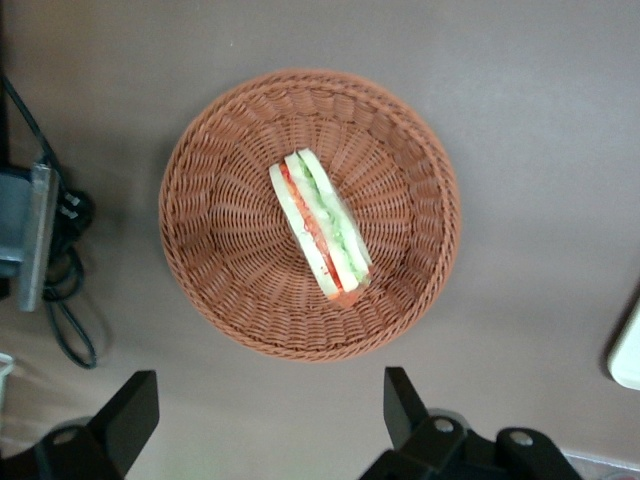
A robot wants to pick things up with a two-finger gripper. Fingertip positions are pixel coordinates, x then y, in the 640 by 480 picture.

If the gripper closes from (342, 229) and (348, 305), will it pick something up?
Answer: No

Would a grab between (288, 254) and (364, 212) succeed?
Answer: Yes

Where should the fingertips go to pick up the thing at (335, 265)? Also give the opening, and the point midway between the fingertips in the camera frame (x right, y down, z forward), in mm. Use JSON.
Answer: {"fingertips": [[299, 265], [364, 220]], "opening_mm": 71, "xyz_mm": [7, -2, 344]}

